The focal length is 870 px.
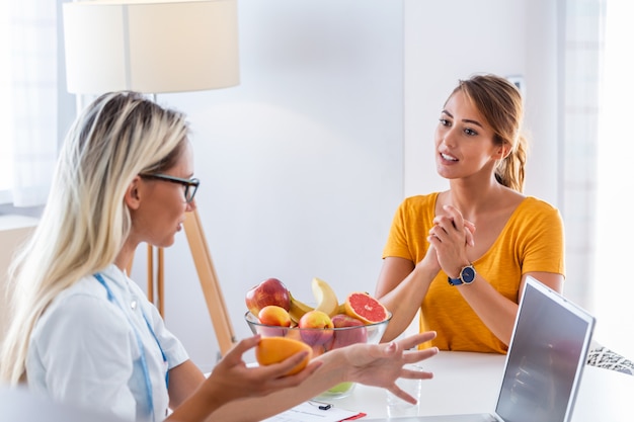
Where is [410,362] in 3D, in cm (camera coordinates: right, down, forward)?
(14, 23, 133)

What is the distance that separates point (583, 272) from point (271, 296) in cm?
217

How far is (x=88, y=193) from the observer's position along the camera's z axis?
119 cm

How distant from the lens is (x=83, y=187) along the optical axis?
3.91ft

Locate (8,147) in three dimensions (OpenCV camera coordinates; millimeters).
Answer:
(-1101, -228, 3119)

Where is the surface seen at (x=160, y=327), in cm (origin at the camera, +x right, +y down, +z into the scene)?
(-26, 20, 147)

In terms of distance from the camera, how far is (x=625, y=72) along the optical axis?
3279 mm

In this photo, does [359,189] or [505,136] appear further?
[359,189]

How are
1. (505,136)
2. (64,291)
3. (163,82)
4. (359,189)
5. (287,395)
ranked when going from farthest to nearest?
(359,189) → (163,82) → (505,136) → (287,395) → (64,291)

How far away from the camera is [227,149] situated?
328 centimetres

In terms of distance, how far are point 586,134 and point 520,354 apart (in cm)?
211

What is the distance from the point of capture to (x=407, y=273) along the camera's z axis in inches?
87.5

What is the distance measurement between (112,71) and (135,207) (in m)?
1.49

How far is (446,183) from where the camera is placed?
306cm

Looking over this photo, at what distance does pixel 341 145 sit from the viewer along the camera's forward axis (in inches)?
124

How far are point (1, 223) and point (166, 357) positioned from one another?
5.89 feet

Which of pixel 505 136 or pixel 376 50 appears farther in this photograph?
pixel 376 50

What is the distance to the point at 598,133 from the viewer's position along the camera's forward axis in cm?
338

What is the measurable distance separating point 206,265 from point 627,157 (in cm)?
163

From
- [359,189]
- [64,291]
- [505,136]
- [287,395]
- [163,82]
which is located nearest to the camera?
[64,291]

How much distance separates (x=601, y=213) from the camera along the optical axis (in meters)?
3.44

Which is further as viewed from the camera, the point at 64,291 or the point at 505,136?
the point at 505,136

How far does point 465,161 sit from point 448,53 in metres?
1.00
